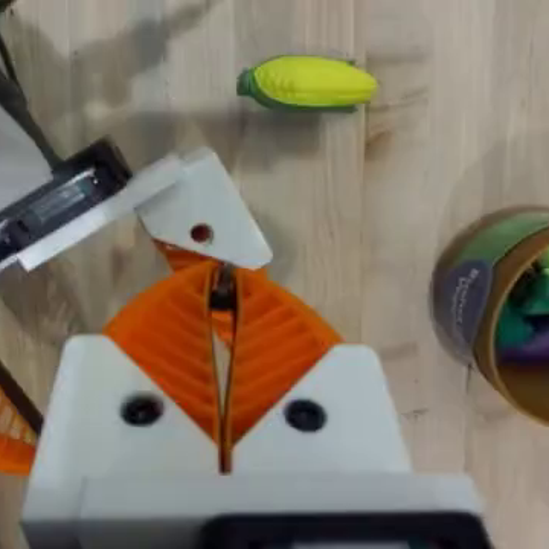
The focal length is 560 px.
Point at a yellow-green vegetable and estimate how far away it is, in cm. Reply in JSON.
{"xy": [296, 83], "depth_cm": 36.1}
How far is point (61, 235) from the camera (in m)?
0.207
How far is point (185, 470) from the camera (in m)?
0.118
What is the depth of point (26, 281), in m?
0.408
